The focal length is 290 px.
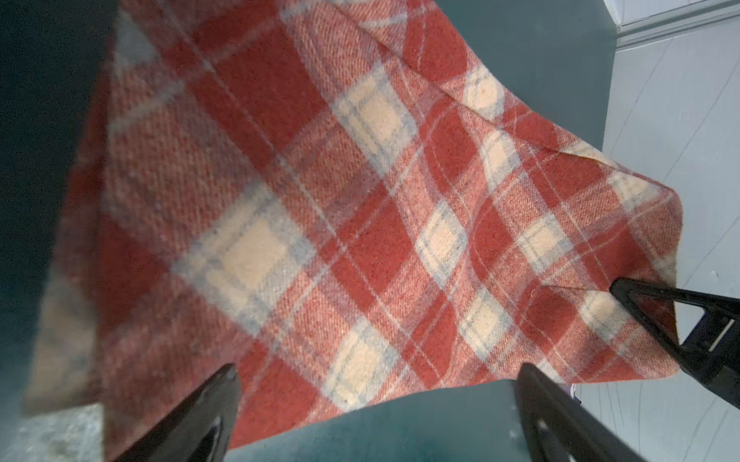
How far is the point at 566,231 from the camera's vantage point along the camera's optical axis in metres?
0.271

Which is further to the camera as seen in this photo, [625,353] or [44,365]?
[625,353]

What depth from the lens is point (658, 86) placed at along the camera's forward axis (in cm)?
45.5

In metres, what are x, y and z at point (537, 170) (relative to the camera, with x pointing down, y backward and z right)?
(-0.053, -0.258, 0.156)

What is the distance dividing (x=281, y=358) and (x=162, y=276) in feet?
0.209

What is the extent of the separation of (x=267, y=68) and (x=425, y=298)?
0.527 ft

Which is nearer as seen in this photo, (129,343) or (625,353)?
(129,343)

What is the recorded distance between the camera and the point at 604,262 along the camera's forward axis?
10.74 inches

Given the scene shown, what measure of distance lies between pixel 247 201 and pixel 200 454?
3.33 inches

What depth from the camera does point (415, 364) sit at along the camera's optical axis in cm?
20.4

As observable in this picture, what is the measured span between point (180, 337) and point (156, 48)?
0.104 metres

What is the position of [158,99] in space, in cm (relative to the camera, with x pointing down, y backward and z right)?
(-4.6, -10.8, -7.9)

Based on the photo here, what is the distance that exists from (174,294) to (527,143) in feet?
0.911

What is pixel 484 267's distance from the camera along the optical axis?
24.9 centimetres

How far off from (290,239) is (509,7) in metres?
0.289

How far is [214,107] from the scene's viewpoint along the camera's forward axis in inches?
4.67

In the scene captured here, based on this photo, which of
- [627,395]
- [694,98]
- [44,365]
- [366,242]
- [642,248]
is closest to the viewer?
[44,365]

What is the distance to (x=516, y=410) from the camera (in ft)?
1.233

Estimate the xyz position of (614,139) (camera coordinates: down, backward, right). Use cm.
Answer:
(-15.5, -49.9, 44.3)

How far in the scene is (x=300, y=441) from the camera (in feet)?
0.568

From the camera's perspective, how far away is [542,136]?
0.258 metres

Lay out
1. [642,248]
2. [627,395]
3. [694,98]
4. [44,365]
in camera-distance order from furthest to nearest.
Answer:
[627,395] > [694,98] > [642,248] > [44,365]

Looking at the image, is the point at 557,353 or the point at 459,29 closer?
the point at 459,29
